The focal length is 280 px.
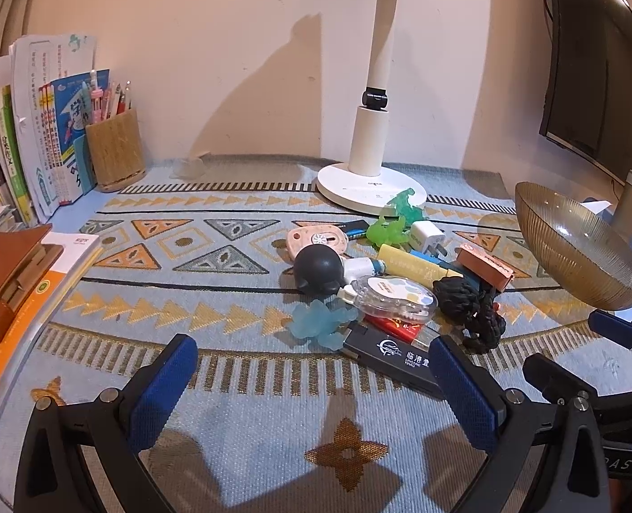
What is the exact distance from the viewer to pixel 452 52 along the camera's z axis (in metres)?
0.33

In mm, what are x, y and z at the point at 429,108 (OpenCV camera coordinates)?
(195, -252, 394)

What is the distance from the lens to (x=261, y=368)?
0.16 meters

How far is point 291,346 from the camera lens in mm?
174

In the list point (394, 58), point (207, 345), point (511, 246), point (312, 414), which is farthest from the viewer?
point (394, 58)

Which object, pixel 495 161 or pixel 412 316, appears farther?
pixel 495 161

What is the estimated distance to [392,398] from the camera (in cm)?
14.7

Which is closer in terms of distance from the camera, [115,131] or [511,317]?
[511,317]

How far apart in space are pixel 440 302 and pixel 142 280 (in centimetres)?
24.6

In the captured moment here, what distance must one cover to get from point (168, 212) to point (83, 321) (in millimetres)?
178

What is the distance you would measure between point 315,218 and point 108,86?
374mm

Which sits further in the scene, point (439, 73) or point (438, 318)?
point (439, 73)

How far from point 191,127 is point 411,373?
18.44 inches

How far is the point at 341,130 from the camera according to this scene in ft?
1.38

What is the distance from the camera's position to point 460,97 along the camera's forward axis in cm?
37.6

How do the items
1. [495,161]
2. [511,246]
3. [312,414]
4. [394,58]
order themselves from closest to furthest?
[312,414], [511,246], [394,58], [495,161]

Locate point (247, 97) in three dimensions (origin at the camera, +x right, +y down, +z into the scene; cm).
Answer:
(-10.8, -25.4, 37.9)

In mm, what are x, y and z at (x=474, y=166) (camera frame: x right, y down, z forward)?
(311, -176, 455)

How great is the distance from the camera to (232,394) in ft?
0.46

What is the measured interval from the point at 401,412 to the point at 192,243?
232 millimetres

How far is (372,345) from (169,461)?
0.14 meters

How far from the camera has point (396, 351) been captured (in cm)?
16.2

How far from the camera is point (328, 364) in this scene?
0.542ft
